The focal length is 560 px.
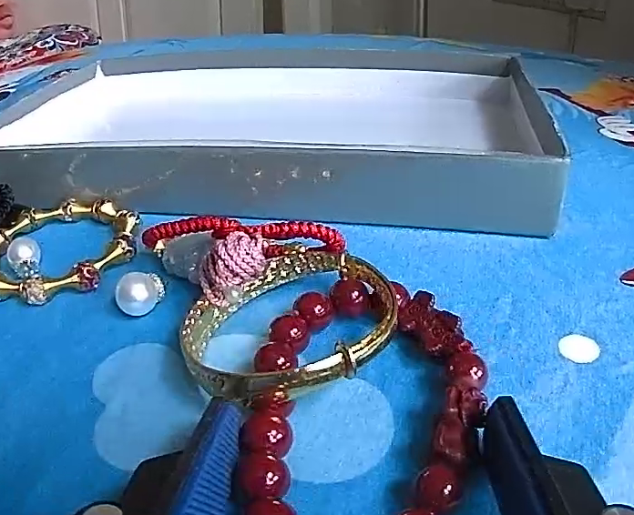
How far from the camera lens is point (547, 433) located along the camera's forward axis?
125 millimetres

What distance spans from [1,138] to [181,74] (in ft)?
0.442

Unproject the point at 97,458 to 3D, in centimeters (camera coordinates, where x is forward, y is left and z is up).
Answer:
(12.5, 5.5, -4.9)

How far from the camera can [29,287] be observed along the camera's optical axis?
0.177m

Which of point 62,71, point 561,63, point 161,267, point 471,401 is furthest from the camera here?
point 62,71

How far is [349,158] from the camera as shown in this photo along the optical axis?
0.198 m

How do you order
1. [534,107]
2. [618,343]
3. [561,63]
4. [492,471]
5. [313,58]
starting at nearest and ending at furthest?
[492,471], [618,343], [534,107], [313,58], [561,63]

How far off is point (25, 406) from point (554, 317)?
0.159m

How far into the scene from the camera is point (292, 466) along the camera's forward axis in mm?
123

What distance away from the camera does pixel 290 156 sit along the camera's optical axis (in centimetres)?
20.2

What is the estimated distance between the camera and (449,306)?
0.560 feet

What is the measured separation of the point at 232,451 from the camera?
0.375ft

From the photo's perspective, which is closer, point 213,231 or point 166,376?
point 166,376

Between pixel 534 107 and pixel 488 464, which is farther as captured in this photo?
pixel 534 107

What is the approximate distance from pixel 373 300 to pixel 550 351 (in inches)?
2.13

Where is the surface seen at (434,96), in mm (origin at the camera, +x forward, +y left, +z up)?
(336, -72, 101)

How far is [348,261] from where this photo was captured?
0.570 ft

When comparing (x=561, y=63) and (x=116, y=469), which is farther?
(x=561, y=63)

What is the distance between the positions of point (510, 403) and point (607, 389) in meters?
0.047

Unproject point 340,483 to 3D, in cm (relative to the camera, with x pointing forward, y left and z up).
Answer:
(11.8, -0.5, -5.0)

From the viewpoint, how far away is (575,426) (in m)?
0.125

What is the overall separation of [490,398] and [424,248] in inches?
2.92
